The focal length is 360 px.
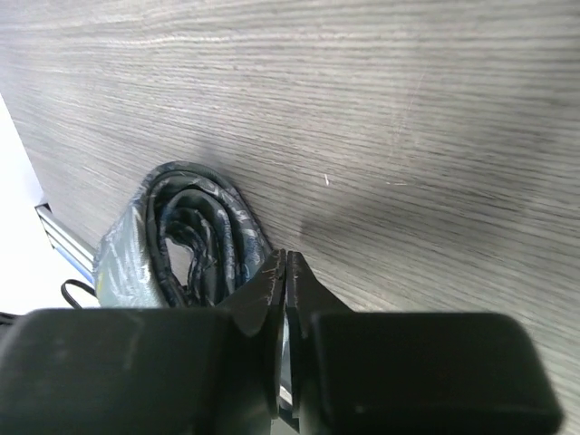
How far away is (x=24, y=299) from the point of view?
58.2 cm

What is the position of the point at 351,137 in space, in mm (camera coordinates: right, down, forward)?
(21, -28, 123)

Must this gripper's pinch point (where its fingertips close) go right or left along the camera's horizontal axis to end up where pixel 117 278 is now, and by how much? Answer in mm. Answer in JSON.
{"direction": "left", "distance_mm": 74}

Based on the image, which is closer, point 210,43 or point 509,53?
point 509,53

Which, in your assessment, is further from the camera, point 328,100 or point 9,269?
point 9,269

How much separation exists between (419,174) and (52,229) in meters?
0.586

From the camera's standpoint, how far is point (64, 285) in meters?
0.397

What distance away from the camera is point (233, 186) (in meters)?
0.180

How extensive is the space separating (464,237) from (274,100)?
0.085m

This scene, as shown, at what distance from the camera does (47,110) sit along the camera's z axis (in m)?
0.325

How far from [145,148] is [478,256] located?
201mm

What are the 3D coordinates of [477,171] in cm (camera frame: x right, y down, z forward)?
(5.3, -1.3, 10.0)

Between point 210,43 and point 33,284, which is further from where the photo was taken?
point 33,284

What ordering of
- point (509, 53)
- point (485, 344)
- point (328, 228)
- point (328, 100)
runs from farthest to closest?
point (328, 228) > point (328, 100) > point (509, 53) > point (485, 344)

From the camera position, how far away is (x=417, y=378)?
0.031 meters

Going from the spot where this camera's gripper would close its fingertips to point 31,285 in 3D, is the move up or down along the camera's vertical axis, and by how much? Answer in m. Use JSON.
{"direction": "down", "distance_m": 0.097}

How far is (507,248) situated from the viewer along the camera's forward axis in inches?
4.08

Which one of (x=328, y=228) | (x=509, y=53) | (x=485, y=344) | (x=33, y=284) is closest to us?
(x=485, y=344)

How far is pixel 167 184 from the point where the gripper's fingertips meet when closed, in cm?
6.7

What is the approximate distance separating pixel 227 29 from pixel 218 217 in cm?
8.4

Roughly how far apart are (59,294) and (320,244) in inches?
25.54

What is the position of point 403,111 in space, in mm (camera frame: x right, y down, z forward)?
(34, -32, 107)

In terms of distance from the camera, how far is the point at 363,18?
0.104 meters

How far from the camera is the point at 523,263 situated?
0.335 feet

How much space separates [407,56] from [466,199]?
0.148ft

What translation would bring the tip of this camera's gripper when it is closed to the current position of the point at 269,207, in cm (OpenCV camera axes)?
(-0.8, -2.2, 2.0)

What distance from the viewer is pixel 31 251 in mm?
567
